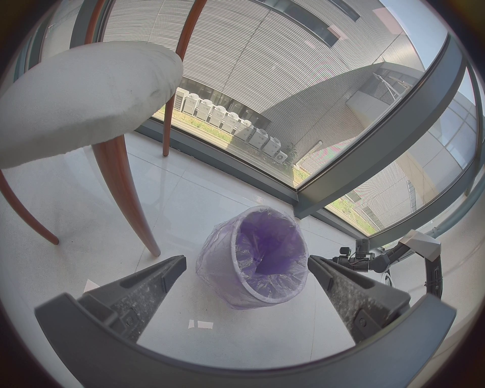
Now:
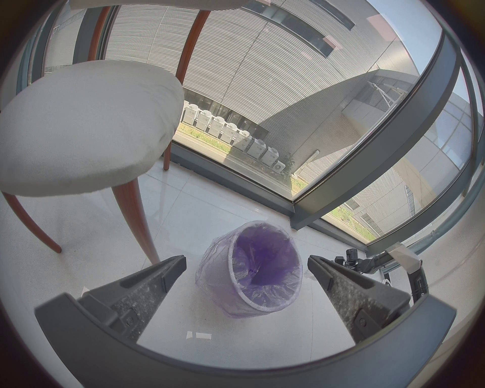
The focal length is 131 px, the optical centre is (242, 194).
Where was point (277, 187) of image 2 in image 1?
[279, 177]
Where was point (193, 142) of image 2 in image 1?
[193, 131]
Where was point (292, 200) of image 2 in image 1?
[295, 188]
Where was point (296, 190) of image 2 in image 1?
[298, 181]
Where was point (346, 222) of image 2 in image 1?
[347, 214]
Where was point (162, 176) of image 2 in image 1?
[162, 163]
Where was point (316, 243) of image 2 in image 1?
[319, 233]
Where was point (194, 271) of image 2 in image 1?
[194, 260]
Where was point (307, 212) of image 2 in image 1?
[310, 201]
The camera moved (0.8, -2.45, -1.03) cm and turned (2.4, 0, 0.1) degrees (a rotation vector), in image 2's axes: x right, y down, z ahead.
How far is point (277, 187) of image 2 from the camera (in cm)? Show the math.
Match in image 1: (279, 177)
Lens distortion: small
Corrected for the turn = (279, 177) rotated by (-2.4, 0, -0.1) degrees = (279, 182)
Disparity in y = 182 - 187 = -5 px, too small to triangulate
Depth ≈ 76.6 cm
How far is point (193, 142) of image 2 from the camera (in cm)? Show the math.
Match in image 1: (193, 131)
Lens distortion: too large to triangulate
Depth ≈ 62.5 cm
